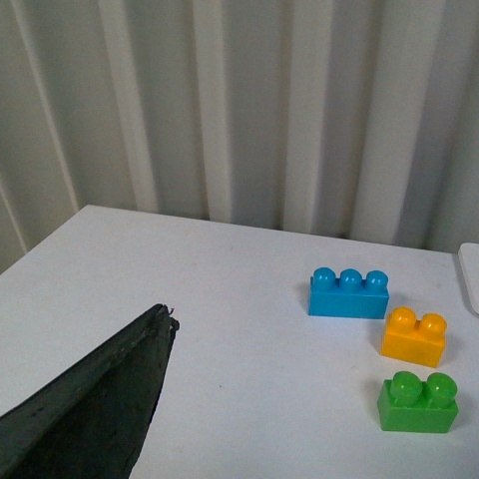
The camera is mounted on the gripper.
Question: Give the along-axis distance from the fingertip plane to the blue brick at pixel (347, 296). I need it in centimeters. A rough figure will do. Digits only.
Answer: 31

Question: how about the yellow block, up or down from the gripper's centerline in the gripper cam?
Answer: down

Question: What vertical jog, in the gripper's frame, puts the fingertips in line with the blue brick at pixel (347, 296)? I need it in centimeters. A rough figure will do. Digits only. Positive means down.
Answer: 23

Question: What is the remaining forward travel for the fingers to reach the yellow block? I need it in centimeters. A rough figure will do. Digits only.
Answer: 24

